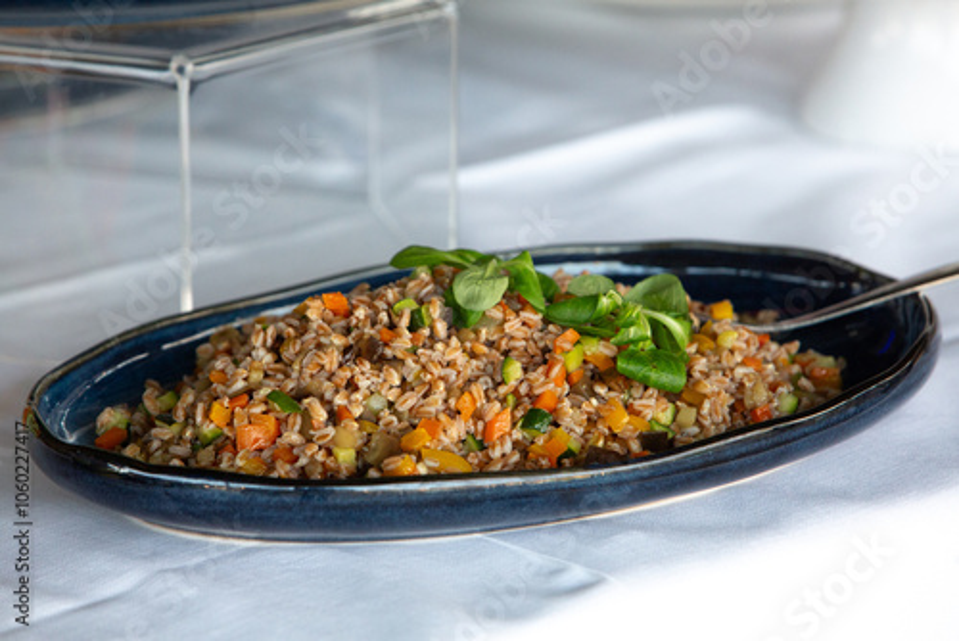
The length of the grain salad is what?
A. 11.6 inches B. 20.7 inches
A.

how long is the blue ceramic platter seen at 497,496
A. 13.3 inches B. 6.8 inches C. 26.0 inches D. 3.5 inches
A.

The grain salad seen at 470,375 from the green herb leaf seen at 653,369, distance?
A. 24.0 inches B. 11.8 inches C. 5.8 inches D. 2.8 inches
D.

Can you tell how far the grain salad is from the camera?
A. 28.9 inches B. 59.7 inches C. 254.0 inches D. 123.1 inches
A.

